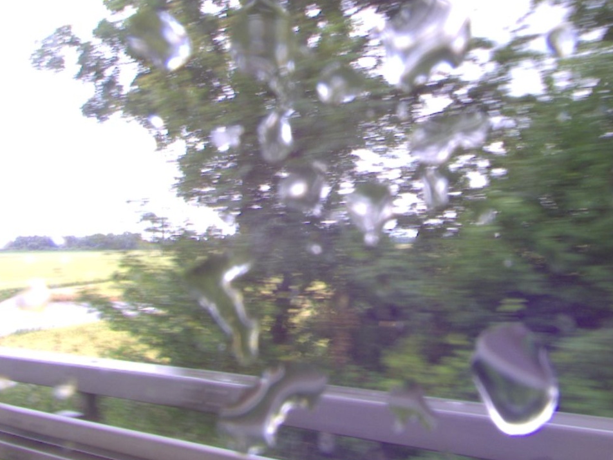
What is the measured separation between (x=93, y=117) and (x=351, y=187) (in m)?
6.78

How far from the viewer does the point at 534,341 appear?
4594 mm

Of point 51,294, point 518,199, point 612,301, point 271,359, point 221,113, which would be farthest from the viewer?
point 51,294

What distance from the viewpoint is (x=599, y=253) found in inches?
183

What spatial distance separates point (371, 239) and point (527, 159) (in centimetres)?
199

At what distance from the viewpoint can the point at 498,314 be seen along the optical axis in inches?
196

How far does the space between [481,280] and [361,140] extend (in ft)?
4.68

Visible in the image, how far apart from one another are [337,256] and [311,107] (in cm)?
117

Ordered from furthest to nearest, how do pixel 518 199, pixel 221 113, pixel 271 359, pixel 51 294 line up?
pixel 51 294 → pixel 221 113 → pixel 271 359 → pixel 518 199

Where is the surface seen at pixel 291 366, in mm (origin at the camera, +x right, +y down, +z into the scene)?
(-137, 1301, 6243)

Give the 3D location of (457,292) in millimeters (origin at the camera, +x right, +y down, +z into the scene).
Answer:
(1195, 471, 4877)

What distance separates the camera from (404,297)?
15.4 feet

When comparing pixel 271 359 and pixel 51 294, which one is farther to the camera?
pixel 51 294

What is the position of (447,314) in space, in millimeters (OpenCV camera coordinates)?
(1052, 607, 4600)

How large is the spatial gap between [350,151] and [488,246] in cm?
137

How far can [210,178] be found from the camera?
622 cm

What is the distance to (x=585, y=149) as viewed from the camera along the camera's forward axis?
17.3 feet

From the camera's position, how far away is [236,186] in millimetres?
6672

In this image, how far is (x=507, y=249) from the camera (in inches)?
179

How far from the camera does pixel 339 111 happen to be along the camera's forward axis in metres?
5.00

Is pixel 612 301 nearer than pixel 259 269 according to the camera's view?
Yes

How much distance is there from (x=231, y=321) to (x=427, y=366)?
1707mm

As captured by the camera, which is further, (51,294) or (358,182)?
(51,294)
